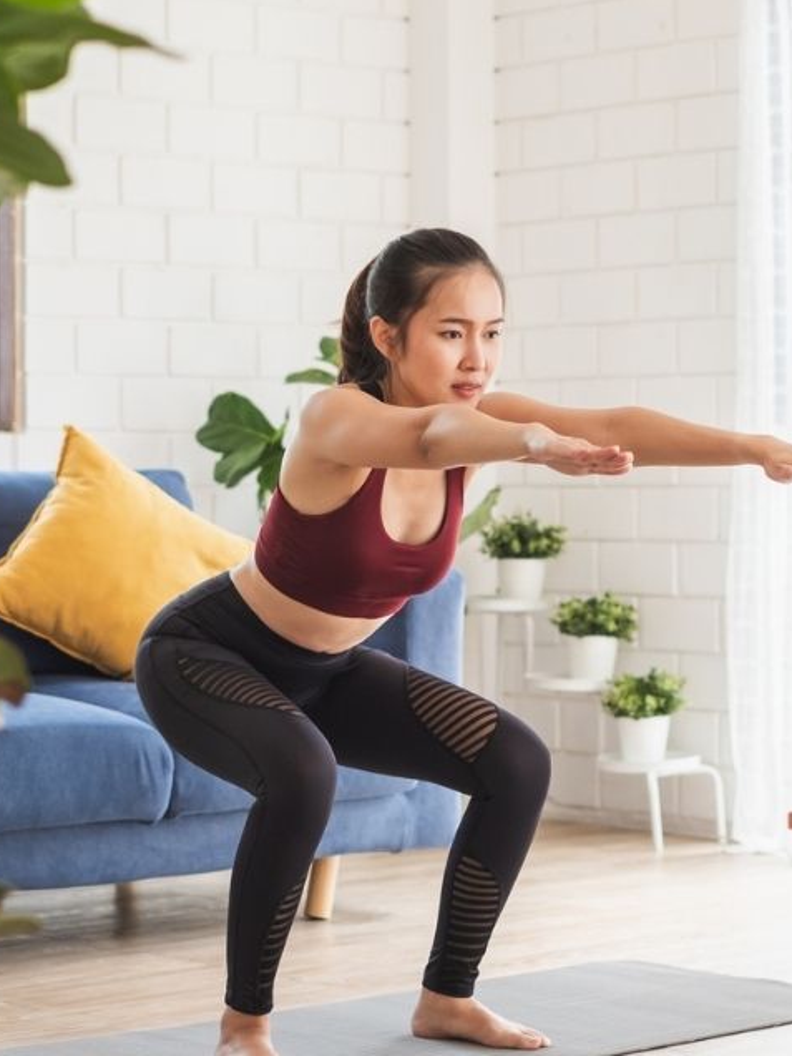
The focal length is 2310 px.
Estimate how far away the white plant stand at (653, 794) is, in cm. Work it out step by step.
Opposite edges: (599, 770), (719, 771)
Real size ≈ 29.7 cm
Size in the image = √((719 - 599)² + (771 - 770)²) = 120 px
Distance = focal length × real size / size in the image = 2310 × 29.7 / 120 = 571.7 cm
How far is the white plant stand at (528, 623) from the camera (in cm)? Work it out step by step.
Opposite edges: (479, 682), (605, 683)
Real size ≈ 32.5 cm
Size in the image = √((605 - 479)² + (683 - 682)²) = 126 px
Distance = focal length × real size / size in the image = 2310 × 32.5 / 126 = 595.8 cm
